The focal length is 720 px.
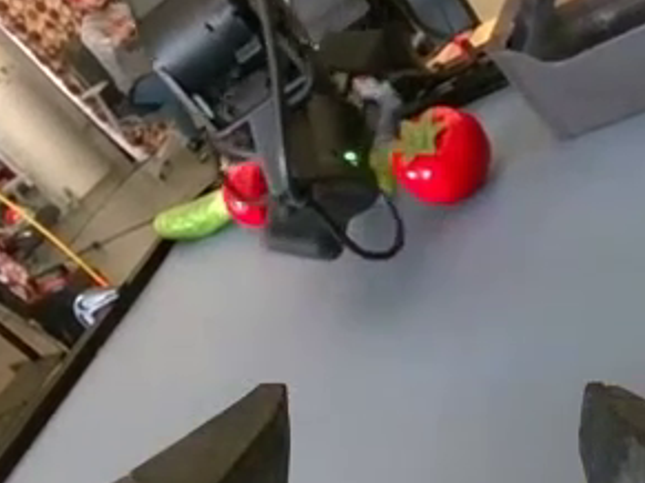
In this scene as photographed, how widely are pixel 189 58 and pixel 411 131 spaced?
0.585 ft

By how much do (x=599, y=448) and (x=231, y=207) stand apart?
645 mm

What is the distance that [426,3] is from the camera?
95.1 cm

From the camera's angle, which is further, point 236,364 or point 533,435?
point 236,364

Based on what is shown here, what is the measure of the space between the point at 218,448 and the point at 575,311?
0.320 meters

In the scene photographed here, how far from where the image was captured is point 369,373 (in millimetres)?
444

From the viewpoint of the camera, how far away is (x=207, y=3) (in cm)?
38.9

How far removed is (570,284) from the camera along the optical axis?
1.261ft

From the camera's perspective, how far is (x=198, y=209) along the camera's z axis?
2.720ft

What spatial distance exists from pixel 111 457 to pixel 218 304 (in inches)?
6.57

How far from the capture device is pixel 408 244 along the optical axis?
53.1 cm

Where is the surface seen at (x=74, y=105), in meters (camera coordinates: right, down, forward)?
(-1.825, -0.997, 5.519)

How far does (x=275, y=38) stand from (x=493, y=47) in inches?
7.37

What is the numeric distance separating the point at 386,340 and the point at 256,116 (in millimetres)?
161

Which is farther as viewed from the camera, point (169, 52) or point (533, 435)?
point (169, 52)

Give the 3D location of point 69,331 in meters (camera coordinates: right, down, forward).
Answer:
(-1.241, 0.449, 3.611)

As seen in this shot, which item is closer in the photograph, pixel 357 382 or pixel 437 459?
pixel 437 459

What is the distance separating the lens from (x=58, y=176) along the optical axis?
533.5cm

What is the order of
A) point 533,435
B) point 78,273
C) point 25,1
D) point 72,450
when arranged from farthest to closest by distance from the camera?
point 25,1 → point 78,273 → point 72,450 → point 533,435

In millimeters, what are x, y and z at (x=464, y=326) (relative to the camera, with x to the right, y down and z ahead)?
(84, 51, 417)

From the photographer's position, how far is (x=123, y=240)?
470.1cm

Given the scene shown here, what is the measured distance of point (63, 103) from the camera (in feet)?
17.916

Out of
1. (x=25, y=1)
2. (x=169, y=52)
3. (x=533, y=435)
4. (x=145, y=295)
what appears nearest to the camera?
(x=533, y=435)
